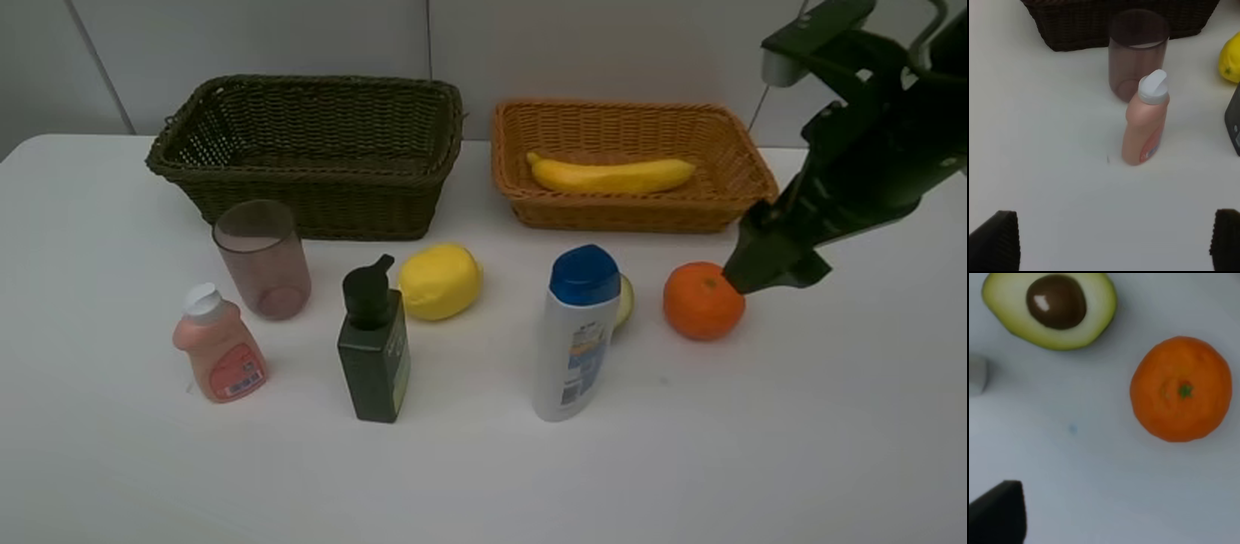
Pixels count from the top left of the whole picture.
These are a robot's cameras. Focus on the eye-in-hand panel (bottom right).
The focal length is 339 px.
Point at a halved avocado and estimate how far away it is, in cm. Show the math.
Pixel: (1051, 307)
Opposite edges: (992, 311), (1114, 311)
Span in the image = 1114 - 992 = 122 px
Actual span: about 8.1 cm
Distance = focal length * actual span / span in the image = 339 * 8.1 / 122 = 22.5 cm
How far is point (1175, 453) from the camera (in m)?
0.286
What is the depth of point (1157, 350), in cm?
24.1
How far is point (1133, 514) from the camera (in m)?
0.281
